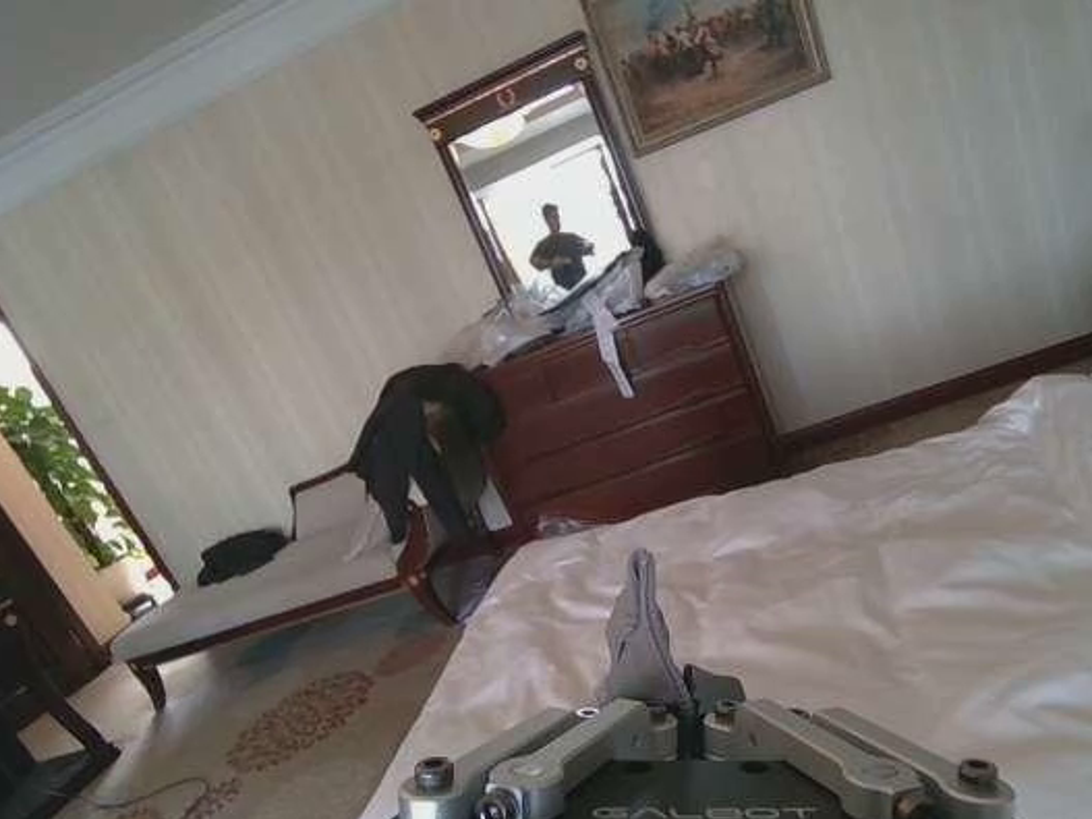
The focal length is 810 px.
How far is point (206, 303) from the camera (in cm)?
377.6
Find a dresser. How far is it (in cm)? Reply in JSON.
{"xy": [585, 455], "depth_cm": 329.9}
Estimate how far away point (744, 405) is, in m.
3.140
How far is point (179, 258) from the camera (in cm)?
370.7
